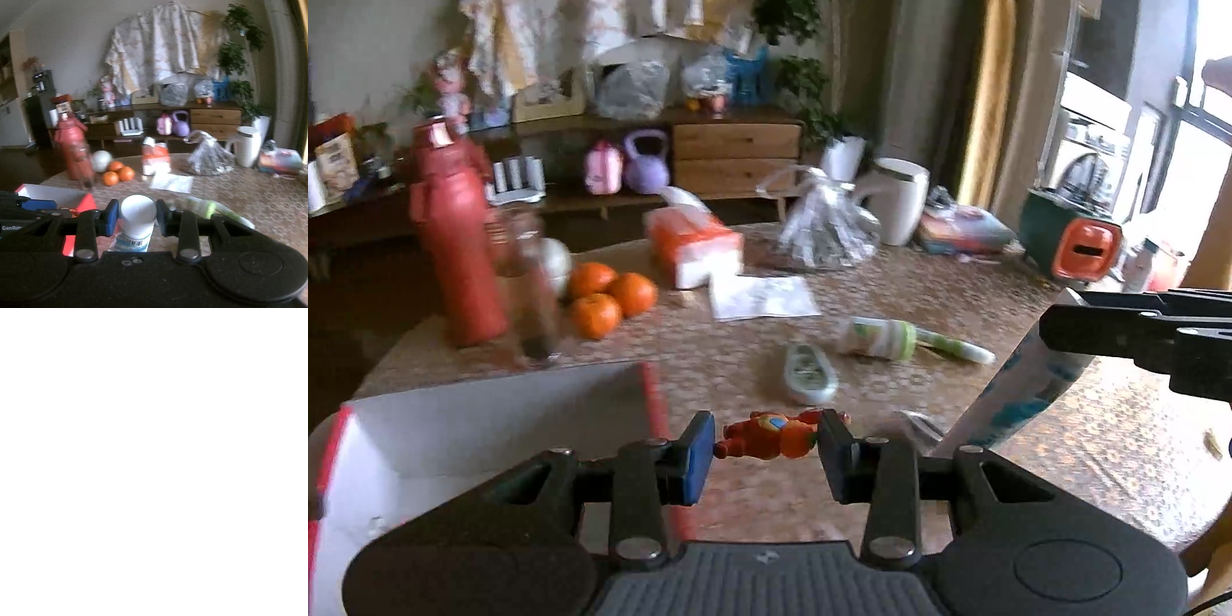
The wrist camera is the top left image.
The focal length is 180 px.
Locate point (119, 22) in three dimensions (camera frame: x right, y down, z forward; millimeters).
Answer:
(-369, -1564, 1645)

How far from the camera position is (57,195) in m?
0.428

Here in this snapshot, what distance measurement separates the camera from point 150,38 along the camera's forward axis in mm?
1603

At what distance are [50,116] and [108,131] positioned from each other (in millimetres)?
1059

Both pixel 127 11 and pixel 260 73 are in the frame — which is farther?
pixel 127 11

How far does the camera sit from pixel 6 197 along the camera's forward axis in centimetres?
18.2

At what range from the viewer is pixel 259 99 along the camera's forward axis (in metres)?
1.486

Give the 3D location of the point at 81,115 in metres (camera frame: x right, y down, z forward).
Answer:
(-0.976, -0.542, 2.250)

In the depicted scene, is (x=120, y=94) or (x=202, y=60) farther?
(x=120, y=94)

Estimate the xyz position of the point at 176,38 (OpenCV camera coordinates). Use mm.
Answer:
(252, -1179, 1523)

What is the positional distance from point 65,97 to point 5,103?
5.077ft

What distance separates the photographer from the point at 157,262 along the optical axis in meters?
0.052

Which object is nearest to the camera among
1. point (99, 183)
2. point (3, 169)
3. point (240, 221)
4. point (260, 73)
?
point (240, 221)

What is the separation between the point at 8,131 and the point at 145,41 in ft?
10.164

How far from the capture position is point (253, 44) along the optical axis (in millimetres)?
1237

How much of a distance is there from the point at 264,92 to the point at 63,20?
8.919 ft

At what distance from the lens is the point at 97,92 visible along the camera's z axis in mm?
2069

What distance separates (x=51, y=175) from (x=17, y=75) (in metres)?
2.018

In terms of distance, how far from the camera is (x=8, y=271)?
3.2cm

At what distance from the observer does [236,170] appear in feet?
1.954

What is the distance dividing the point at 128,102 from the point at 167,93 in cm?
60.3

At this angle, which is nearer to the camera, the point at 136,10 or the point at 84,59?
the point at 136,10

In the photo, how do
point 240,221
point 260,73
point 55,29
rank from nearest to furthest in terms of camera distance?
1. point 240,221
2. point 260,73
3. point 55,29
